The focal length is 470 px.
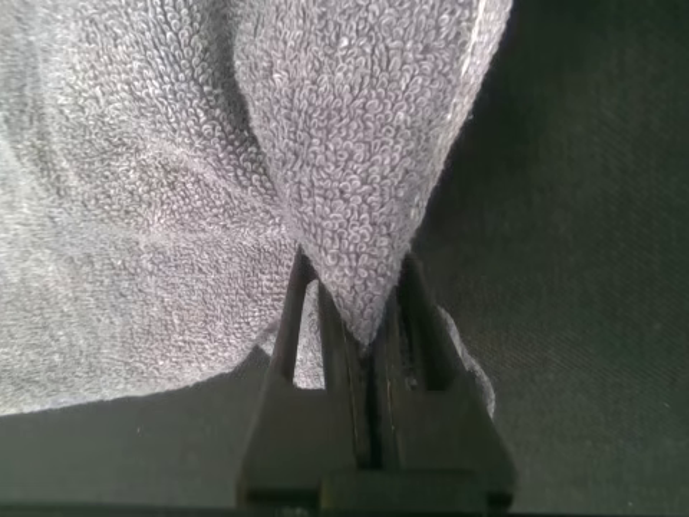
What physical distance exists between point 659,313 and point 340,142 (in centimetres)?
14.0

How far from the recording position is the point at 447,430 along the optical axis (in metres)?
0.080

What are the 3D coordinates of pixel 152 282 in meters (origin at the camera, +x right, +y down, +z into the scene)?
(-0.072, 0.009, 0.170)

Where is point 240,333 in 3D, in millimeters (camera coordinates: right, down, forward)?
(-40, 29, 174)

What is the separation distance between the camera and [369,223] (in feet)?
0.347

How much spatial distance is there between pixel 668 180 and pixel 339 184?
113mm

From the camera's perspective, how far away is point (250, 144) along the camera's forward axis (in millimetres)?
133

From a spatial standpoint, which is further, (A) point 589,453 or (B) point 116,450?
(B) point 116,450

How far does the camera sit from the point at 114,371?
191 mm

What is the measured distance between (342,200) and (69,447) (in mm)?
225

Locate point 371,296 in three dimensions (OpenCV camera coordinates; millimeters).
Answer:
(6, 8, 105)

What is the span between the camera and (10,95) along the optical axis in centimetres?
14.6

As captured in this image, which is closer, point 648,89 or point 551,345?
point 648,89

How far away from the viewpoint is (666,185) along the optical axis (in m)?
0.153

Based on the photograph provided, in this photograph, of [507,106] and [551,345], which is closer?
[507,106]

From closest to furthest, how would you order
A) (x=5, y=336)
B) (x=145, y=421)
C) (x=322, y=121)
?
1. (x=322, y=121)
2. (x=5, y=336)
3. (x=145, y=421)

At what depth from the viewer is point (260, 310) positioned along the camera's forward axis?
167 millimetres

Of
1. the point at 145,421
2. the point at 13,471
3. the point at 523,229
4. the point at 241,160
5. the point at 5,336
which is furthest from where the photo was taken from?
the point at 13,471

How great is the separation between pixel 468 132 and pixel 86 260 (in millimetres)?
144

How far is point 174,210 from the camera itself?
0.497 feet

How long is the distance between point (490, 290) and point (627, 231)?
0.048 metres

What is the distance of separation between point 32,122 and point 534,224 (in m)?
0.171

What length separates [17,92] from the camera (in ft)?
0.474
